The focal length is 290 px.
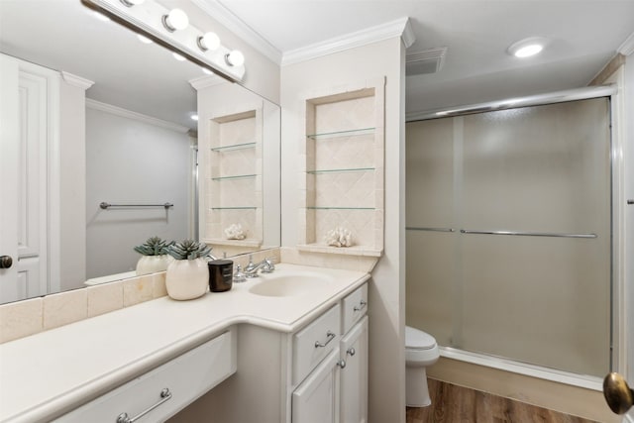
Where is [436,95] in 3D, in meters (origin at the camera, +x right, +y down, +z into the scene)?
(1.06, -1.03, 2.53)

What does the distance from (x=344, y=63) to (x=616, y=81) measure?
1.77 meters

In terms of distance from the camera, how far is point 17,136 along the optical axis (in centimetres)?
83

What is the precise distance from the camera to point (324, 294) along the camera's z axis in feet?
3.92

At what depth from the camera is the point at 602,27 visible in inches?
61.6

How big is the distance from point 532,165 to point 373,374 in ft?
6.80

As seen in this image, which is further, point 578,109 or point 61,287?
point 578,109

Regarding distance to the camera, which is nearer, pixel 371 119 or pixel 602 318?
pixel 371 119

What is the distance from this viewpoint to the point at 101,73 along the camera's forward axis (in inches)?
41.3

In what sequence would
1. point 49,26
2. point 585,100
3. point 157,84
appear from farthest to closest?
point 585,100
point 157,84
point 49,26

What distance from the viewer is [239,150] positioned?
167cm

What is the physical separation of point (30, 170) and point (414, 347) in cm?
209

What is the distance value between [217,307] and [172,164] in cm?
68

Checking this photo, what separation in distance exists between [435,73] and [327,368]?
2.09 m

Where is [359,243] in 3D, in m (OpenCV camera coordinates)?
(0.25, 0.19, 1.71)

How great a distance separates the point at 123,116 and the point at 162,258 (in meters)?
0.59

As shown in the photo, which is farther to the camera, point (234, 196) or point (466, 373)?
point (466, 373)

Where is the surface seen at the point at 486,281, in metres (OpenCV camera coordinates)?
(1.47, 0.61, 2.48)

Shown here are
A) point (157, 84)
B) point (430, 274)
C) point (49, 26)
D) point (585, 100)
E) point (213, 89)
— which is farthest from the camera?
point (430, 274)

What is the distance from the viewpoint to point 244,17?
4.94ft

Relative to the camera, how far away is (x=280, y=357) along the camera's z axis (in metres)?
0.91

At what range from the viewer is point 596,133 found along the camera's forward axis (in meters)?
2.05

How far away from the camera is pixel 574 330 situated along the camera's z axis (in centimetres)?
217
